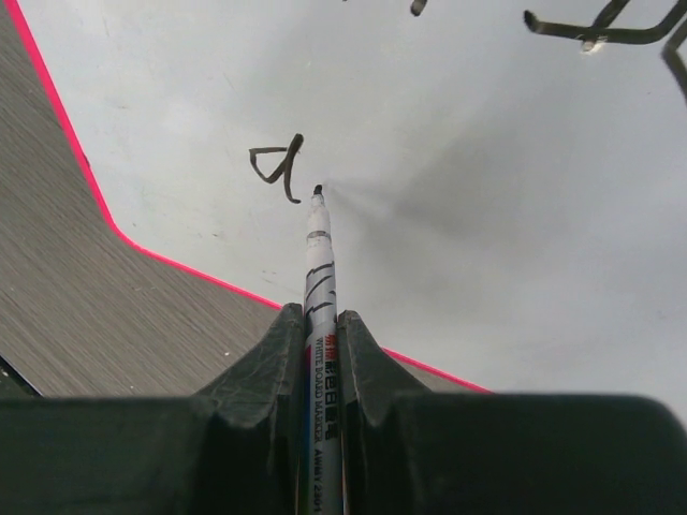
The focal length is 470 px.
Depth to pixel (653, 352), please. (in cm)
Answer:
19.8 centimeters
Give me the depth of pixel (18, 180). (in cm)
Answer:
32.5 centimeters
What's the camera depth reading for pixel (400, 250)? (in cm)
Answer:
20.5 centimeters
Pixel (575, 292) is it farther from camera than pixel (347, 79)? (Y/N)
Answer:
Y
